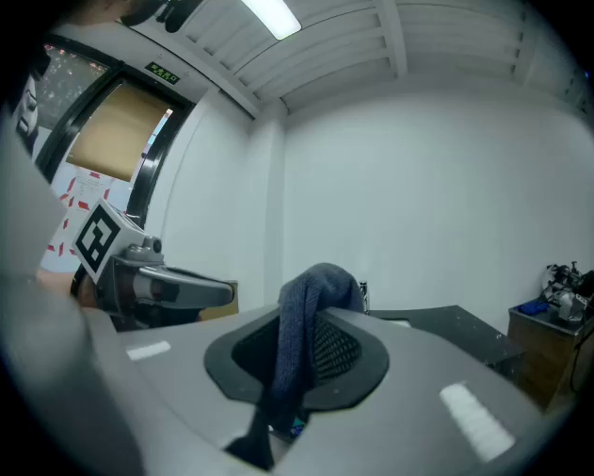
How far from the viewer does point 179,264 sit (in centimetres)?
70.8

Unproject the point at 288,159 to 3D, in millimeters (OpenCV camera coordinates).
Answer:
(-76, -684, 1150)

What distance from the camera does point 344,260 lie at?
2.628 ft

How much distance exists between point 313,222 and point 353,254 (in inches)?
12.89

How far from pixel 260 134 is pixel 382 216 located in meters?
1.265

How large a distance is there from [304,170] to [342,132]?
0.424 m

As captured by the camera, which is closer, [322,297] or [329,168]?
[322,297]

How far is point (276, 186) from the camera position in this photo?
1.033 meters

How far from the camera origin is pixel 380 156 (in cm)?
75.2

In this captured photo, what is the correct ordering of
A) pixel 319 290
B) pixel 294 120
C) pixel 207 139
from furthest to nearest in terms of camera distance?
pixel 294 120, pixel 207 139, pixel 319 290

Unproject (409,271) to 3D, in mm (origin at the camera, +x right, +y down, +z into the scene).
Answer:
(573, 176, 607)

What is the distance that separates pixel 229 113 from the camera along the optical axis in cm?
104.1

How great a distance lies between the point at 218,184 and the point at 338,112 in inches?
45.73

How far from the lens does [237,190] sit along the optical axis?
3.637 ft

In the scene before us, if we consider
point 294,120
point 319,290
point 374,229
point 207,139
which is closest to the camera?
point 319,290

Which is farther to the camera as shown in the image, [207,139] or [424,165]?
[207,139]

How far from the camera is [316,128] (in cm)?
104.6

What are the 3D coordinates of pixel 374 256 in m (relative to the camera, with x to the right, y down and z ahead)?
(0.421, 0.104, 0.716)

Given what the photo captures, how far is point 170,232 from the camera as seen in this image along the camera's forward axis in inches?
27.02

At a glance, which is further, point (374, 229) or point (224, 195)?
point (224, 195)

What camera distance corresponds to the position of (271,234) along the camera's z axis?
3.079ft

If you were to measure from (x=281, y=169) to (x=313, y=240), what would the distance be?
26.26 inches

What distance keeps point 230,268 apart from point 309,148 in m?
1.130
